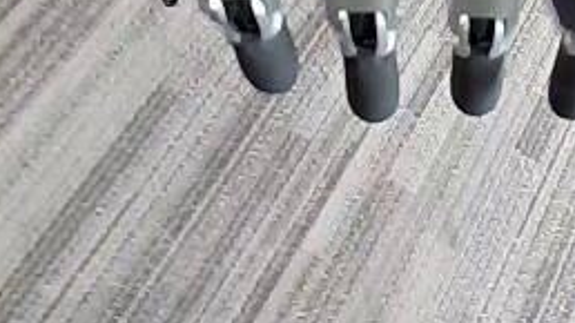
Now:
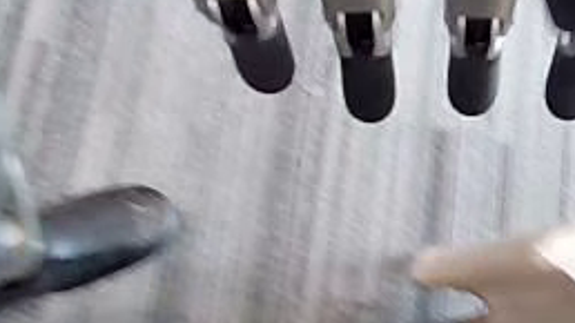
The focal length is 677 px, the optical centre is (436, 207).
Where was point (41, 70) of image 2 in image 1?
[306, 280]
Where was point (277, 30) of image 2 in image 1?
on the gripper
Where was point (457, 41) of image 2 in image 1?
on the gripper
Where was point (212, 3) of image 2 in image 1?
on the gripper
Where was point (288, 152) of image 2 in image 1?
out of view
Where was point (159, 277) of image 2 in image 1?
out of view
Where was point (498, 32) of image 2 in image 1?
on the gripper
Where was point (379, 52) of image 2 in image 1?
on the gripper
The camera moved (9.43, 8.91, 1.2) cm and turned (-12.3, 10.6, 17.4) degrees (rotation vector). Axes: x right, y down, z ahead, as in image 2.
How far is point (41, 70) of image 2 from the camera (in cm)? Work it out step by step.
Match in image 1: (306, 280)
Lens distortion: small
Corrected for the turn = (306, 280) rotated by (12.3, -10.6, -17.4) degrees = (180, 193)
Disparity in x = 180 − 41 = 139 px
Pixels from centre = 180 − 436 = -256 px
Depth = (focal length × move right − pixels from centre × move ahead) ÷ disparity = (677 × 9.43 − (-256) × 1.2) ÷ 139 = (6384.11 − (-307.2)) ÷ 139 = 6691.31 ÷ 139 = 48.1 cm
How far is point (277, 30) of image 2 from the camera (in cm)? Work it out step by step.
Match in image 1: it moves with the camera, so can't triangulate
Depth by eye ≈ 14.8 cm
